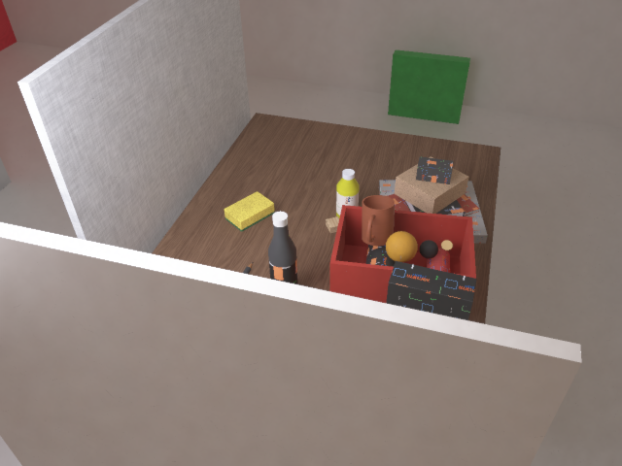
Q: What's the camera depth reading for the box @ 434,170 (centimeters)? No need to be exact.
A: 138 centimeters
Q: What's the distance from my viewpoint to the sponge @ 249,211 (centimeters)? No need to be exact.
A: 146 centimeters
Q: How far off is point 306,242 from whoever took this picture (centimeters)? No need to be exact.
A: 142 centimeters
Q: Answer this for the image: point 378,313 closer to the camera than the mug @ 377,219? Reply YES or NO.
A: YES
